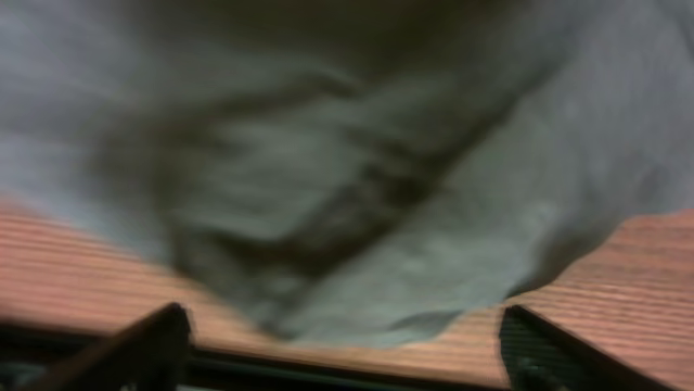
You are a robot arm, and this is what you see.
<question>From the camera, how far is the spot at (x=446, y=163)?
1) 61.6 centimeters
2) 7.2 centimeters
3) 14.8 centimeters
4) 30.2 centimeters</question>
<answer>2</answer>
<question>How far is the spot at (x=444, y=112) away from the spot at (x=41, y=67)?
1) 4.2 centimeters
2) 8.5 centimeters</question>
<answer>2</answer>
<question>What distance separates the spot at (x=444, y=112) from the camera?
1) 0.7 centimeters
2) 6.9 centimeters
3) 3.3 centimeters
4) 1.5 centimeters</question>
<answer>2</answer>
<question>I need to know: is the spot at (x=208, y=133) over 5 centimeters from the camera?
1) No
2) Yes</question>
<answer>2</answer>
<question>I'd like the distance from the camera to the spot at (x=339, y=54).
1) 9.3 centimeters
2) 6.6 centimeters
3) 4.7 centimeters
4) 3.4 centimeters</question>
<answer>2</answer>
